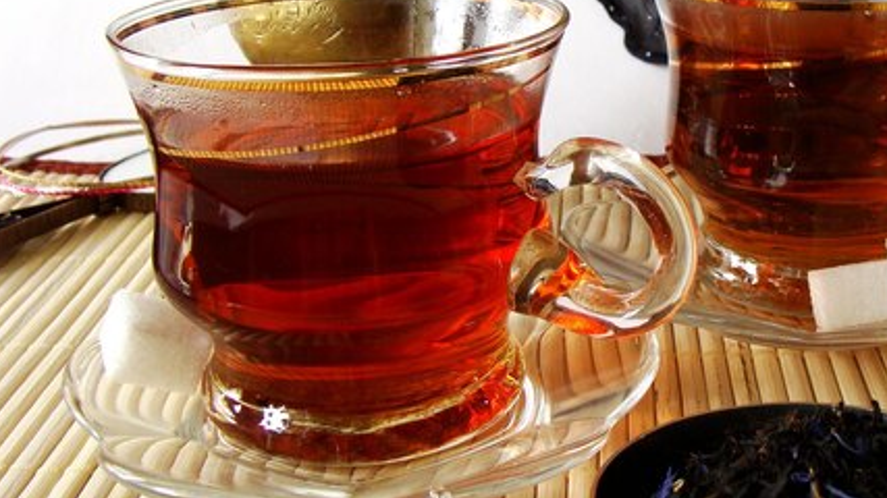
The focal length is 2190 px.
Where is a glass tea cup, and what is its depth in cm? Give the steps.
Pixel: (374, 204)
Edge pixels: (133, 13), (628, 333)
Size in the image = √((628 − 133)² + (333 − 13)²) = 589 px
Physical size ≈ 11.4 cm
Distance = focal length × physical size ÷ size in the image = 2190 × 11.4 ÷ 589 = 42.4 cm
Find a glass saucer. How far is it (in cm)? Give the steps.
Pixel: (314, 490)
Edge pixels: (98, 461), (638, 399)
Size in the image = √((638 − 98)² + (461 − 399)²) = 544 px
Physical size ≈ 10.4 cm
Distance = focal length × physical size ÷ size in the image = 2190 × 10.4 ÷ 544 = 41.9 cm
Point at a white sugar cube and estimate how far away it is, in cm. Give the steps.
Pixel: (152, 343)
Edge pixels: (104, 316), (200, 372)
Size in the image = √((200 − 104)² + (372 − 316)²) = 111 px
Physical size ≈ 2.2 cm
Distance = focal length × physical size ÷ size in the image = 2190 × 2.2 ÷ 111 = 43.4 cm
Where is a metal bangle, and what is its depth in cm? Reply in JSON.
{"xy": [50, 146], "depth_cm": 65.1}
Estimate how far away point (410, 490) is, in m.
0.400
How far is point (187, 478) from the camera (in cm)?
40.4
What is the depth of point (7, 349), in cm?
50.2
